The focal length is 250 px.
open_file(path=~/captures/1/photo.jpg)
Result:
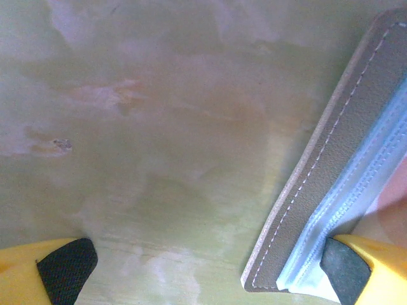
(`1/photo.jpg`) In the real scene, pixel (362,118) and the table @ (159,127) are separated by 6 cm, point to point.
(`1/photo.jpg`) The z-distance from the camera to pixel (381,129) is 7 cm.
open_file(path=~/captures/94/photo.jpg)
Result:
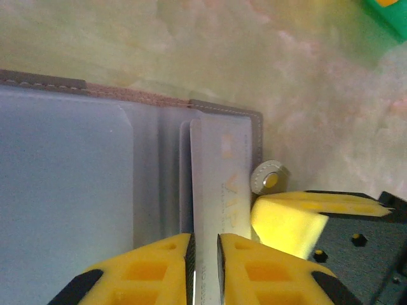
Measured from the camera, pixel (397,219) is 11 cm away.
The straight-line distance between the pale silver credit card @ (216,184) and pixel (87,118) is 7 cm.
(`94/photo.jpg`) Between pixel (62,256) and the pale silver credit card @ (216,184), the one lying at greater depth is the pale silver credit card @ (216,184).
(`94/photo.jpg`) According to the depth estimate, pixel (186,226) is 12 cm from the camera.
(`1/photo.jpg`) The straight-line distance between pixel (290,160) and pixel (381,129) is 3 cm.
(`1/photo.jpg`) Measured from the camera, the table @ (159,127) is 7 cm away.
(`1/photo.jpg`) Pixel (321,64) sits 7 cm from the camera.
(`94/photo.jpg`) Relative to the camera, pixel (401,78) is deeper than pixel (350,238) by 16 cm.
